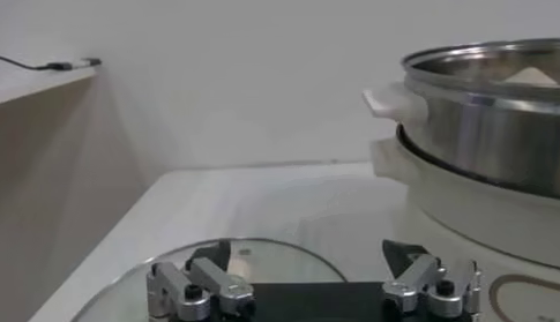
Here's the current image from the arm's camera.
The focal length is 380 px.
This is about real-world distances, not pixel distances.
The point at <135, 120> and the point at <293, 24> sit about 0.34 m from each other.
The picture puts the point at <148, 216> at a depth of 0.58 m.
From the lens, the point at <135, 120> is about 0.71 m away.
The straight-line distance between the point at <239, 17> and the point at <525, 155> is 0.50 m.
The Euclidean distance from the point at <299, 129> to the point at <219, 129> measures 0.15 m.
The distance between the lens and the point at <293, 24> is 0.63 m.
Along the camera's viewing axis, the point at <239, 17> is 0.63 m out.
